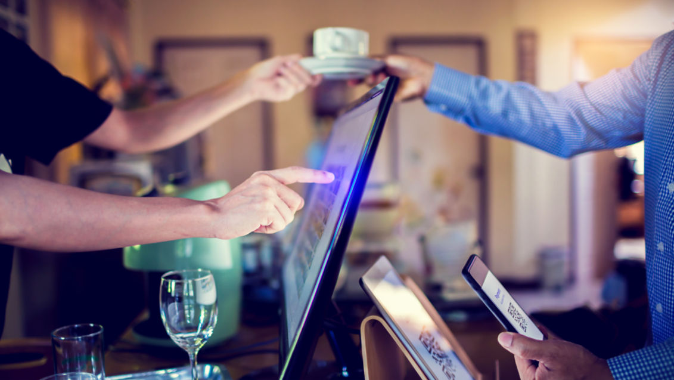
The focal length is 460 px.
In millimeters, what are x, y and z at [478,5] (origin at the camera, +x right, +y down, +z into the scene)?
(1351, -1760, 4410)

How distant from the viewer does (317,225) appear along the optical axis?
65 centimetres

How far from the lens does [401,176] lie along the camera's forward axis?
4488mm

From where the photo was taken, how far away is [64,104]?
38.6 inches

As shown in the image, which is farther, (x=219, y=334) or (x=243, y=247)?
(x=243, y=247)

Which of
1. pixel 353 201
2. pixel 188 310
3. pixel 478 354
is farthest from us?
pixel 478 354

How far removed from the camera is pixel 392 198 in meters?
2.32

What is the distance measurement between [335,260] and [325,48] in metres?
0.70

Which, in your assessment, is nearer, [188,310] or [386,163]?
[188,310]

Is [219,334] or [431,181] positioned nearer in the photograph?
[219,334]

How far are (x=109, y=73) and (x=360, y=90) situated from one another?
7.41 feet

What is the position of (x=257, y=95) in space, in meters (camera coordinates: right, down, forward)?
(-0.20, -0.23, 1.14)

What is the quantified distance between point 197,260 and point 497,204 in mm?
4070

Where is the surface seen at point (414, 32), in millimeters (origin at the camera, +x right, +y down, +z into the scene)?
(740, -1503, 4422)

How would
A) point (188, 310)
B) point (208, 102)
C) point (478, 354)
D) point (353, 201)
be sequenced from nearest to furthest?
point (353, 201) → point (188, 310) → point (478, 354) → point (208, 102)

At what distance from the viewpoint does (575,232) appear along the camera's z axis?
4.59m

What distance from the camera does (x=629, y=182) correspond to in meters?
4.71

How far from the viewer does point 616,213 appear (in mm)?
4609

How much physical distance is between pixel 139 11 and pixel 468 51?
310 centimetres

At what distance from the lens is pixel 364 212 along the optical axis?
2299mm

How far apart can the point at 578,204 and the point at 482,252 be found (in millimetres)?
1283

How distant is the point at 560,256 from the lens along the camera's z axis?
173 inches

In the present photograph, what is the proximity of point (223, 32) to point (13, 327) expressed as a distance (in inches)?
123
